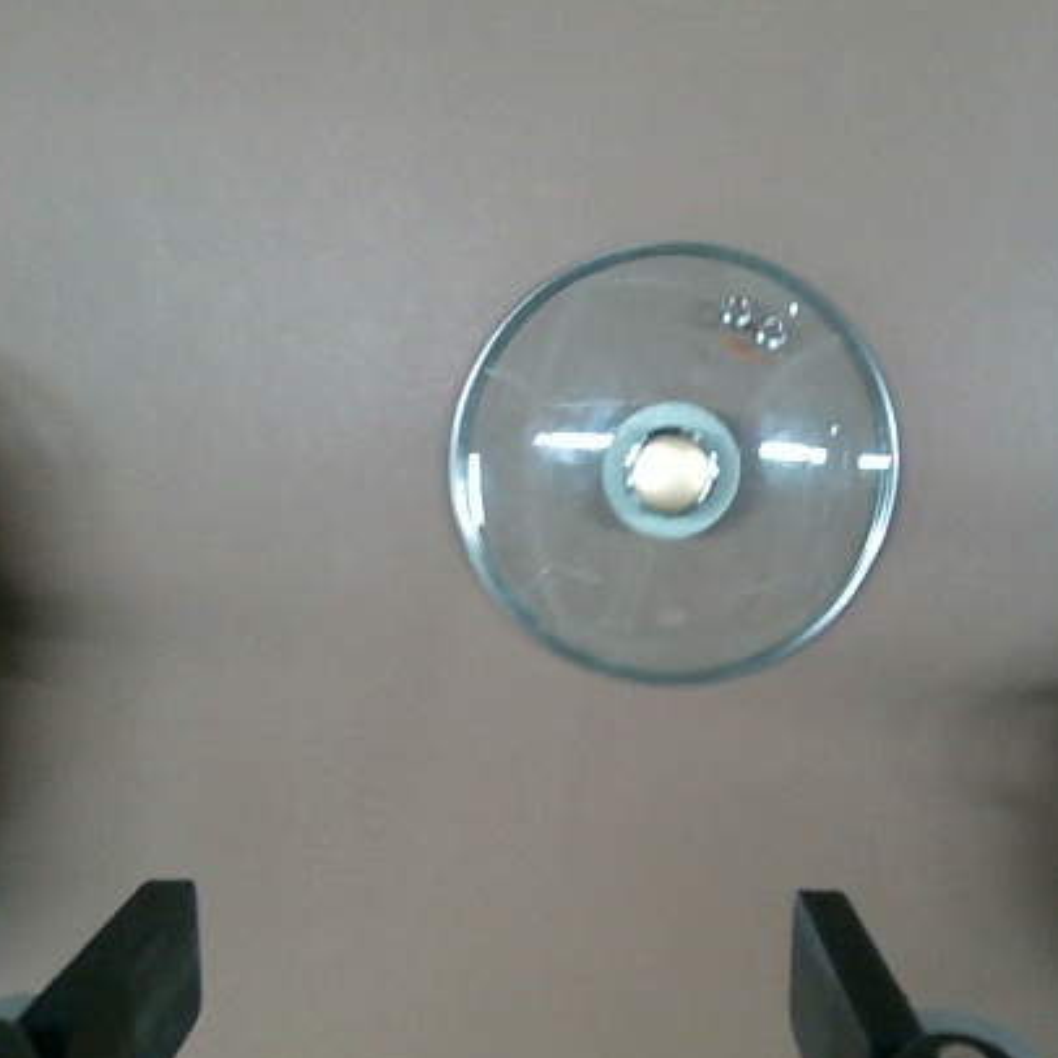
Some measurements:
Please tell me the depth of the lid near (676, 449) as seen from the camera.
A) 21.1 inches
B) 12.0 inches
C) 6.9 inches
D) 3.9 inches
A
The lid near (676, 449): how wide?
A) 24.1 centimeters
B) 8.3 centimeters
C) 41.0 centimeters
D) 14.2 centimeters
A
